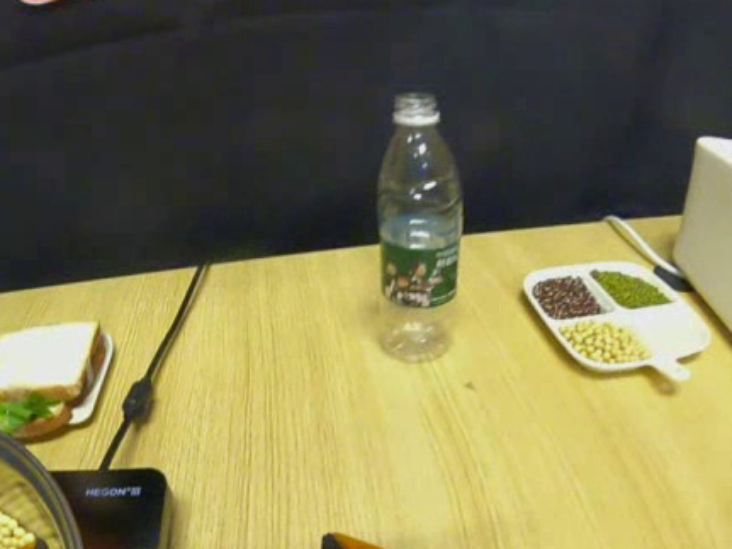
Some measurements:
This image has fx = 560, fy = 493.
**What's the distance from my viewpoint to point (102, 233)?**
0.612 m

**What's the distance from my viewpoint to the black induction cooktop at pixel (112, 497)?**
0.250 m

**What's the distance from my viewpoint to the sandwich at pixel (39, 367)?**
0.369 m

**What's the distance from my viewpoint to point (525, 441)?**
0.362 m

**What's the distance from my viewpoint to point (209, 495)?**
0.315 m

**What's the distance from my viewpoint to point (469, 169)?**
0.668 m

